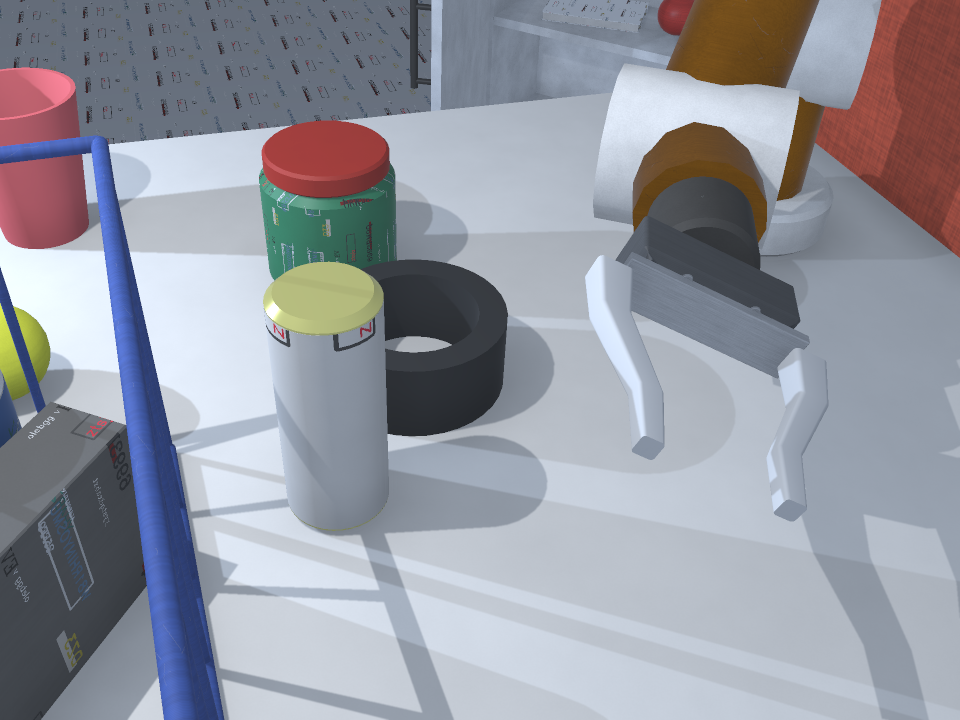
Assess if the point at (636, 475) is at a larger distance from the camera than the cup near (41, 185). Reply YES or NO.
NO
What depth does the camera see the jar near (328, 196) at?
~59.4 cm
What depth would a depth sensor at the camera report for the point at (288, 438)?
~45.9 cm
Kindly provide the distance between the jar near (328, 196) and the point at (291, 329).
~20.3 cm
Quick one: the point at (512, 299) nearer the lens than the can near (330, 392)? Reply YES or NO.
NO
